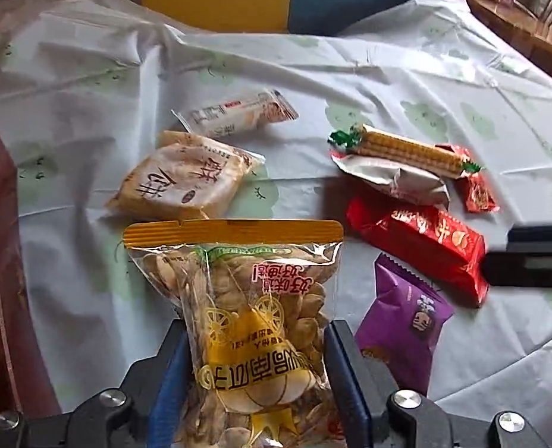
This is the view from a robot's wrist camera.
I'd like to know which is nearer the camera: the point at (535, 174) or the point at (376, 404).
Looks like the point at (376, 404).
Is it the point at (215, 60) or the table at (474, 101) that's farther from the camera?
It would be the table at (474, 101).
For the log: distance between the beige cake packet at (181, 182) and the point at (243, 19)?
I'd say 802 millimetres.
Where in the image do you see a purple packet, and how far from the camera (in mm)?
(403, 324), 151 millimetres
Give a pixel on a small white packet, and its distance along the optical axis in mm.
(237, 110), 269 millimetres
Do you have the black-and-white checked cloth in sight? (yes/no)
no
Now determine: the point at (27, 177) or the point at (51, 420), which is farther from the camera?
The more distant is the point at (27, 177).
